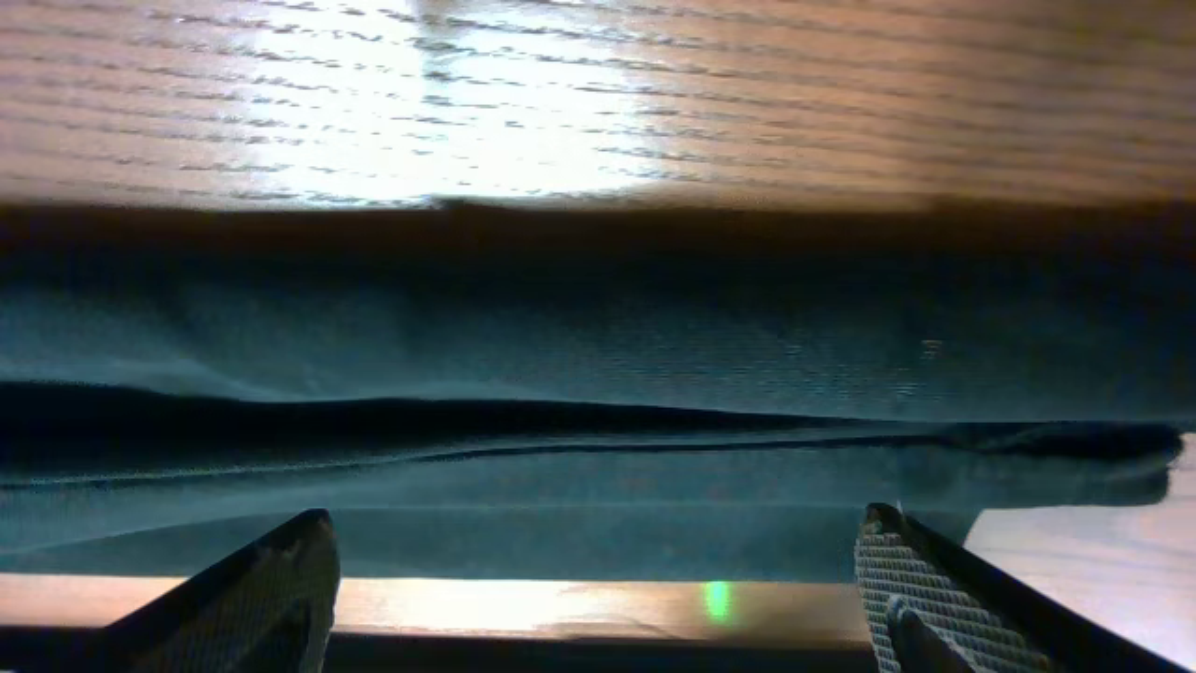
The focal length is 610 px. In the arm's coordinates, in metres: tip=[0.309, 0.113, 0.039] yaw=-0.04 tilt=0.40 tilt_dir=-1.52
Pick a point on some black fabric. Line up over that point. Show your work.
Black fabric: at (598, 374)
Where the gripper would land: (586, 388)
Error right in the picture ≈ 0.003 m
Error up in the picture ≈ 0.004 m
Picture right, in the arm's axes = (cos(yaw), sin(yaw)) = (cos(-0.04), sin(-0.04)) = (0.999, -0.040)
Picture up, in the arm's axes = (-sin(yaw), cos(yaw)) = (0.040, 0.999)
Move = error right × picture right + error up × picture up = 0.003 × (0.999, -0.040) + 0.004 × (0.040, 0.999) = (0.003, 0.004) m
Goal = tip + move = (0.309, 0.113) + (0.003, 0.004) = (0.312, 0.117) m
Length of the move = √(0.003² + 0.004²) = 0.005 m
Lined up already (within 0.02 m)? 0.005 < 0.02, so yes
